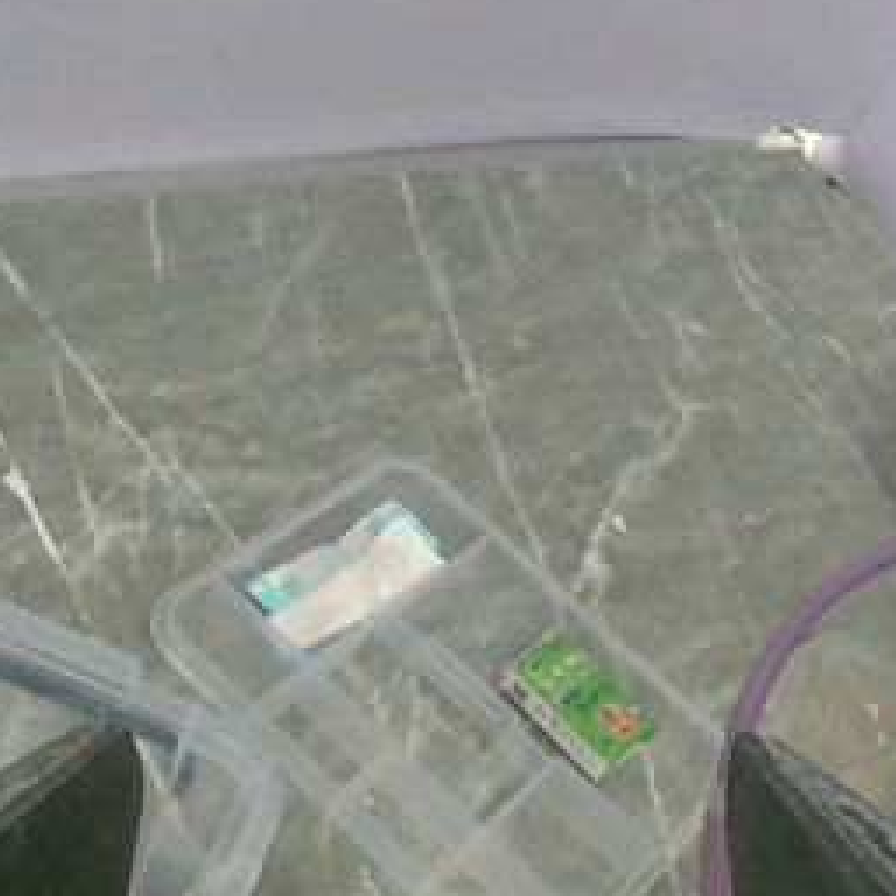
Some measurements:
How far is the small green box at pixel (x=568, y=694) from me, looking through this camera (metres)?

0.583m

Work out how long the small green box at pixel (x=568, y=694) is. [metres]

0.062m

